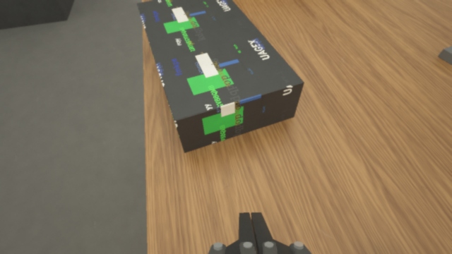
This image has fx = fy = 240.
Question: which way to nudge the arm for the box near (217, 70), left or right
Answer: left

Question: Am I to the right of the spot at (207, 125), meaning I should slide left?
Answer: yes

Question: The spot at (149, 161) sideways from the fingers: how far?
Answer: 9.1 centimetres to the left

Question: In the image, to point at the box near (217, 70), up or down for the end effector?
Answer: up

Question: Checking alignment with the spot at (314, 97): does the arm go left or right?
Answer: right

Question: The box near (217, 70) is how far from the camera?
Answer: ~23.5 centimetres

Question: Estimate depth: the spot at (314, 97).
Answer: ~28.0 centimetres

